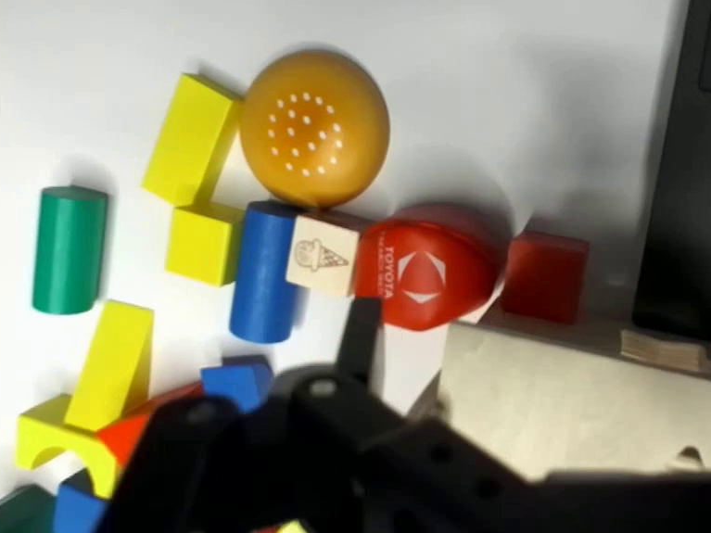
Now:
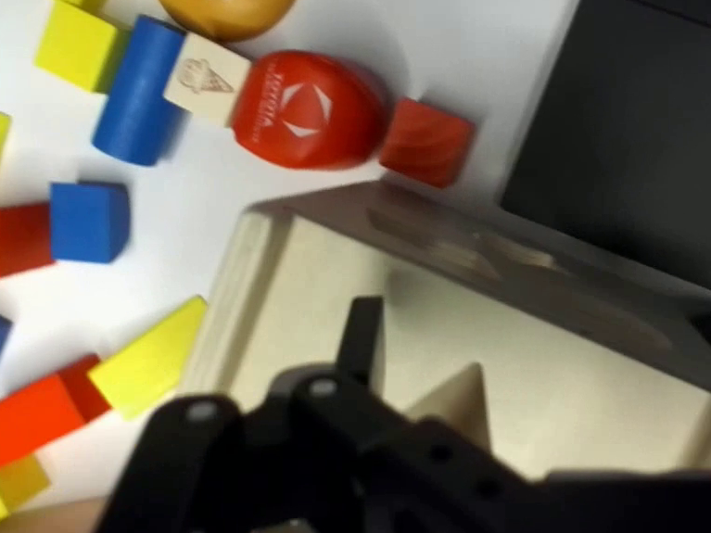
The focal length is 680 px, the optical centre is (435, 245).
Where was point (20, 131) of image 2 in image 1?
[163, 324]
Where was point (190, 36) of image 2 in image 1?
[298, 219]
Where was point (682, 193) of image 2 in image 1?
out of view
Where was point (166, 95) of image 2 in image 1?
[287, 278]
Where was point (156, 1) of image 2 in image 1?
[258, 184]
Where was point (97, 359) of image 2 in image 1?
hidden
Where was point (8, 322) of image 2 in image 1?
hidden
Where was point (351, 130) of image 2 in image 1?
[469, 285]
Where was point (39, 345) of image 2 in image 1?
hidden
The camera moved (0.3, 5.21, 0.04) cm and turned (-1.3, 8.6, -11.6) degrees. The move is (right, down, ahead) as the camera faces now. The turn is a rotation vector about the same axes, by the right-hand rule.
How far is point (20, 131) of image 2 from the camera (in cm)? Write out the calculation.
Match in image 1: (163, 324)
Lens distortion: small
Without the rotation = (163, 324) rotated by (1.3, -8.6, 11.6) degrees = (27, 243)
Disparity in y = 243 - 131 = 112 px
Pixels from centre = 243 - 245 = -2 px
Depth = (focal length * move down - pixels from centre * move ahead) / disparity = (680 * 5.21 - (-2) * 0.04) / 112 = (3542.8 - (-0.08)) / 112 = 3542.88 / 112 = 31.6 cm
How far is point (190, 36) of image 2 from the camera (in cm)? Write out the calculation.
Match in image 1: (298, 219)
Lens distortion: small
Without the rotation = (298, 219) rotated by (1.3, -8.6, 11.6) degrees = (198, 163)
Disparity in y = 163 - 36 = 127 px
Pixels from centre = 163 - 245 = -82 px
Depth = (focal length * move down - pixels from centre * move ahead) / disparity = (680 * 5.21 - (-82) * 0.04) / 127 = (3542.8 - (-3.28)) / 127 = 3546.08 / 127 = 27.9 cm
